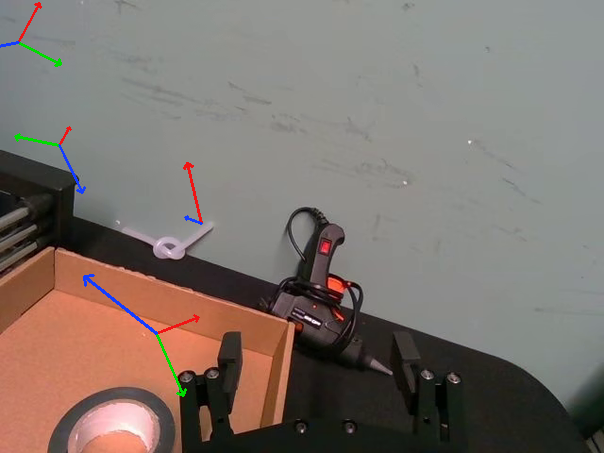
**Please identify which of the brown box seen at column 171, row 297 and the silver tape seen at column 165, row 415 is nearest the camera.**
The silver tape sits closer.

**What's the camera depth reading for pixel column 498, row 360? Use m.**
Approximately 0.398 m.

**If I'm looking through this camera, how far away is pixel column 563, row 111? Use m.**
It's 0.292 m away.

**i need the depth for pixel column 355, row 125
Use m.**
0.318 m, roughly.

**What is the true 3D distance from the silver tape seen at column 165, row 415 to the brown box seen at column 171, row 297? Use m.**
That's roughly 0.095 m.

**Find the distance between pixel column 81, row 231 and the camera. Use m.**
Around 0.380 m.

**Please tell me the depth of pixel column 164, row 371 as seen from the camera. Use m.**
I'd estimate 0.265 m.

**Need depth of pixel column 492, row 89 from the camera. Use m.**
0.292 m, roughly.

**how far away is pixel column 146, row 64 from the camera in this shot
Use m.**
0.321 m, roughly.

